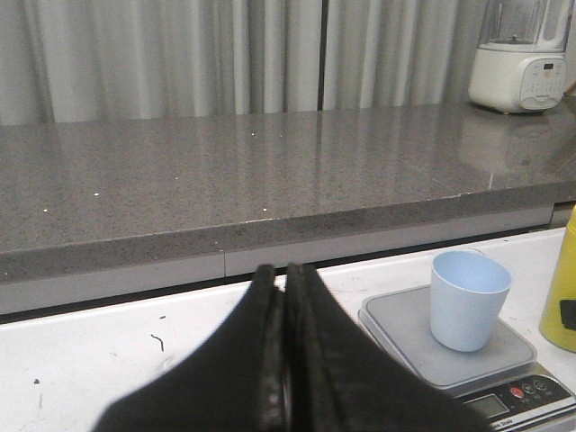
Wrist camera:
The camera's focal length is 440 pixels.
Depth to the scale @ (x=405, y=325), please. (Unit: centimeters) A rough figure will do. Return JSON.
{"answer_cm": 49}
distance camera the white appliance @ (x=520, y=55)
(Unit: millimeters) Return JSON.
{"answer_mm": 1156}
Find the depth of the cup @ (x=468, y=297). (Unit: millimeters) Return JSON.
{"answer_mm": 417}
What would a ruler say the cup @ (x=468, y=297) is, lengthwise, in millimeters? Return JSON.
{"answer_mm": 103}
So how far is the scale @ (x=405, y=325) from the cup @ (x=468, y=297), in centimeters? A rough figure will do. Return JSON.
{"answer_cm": 10}
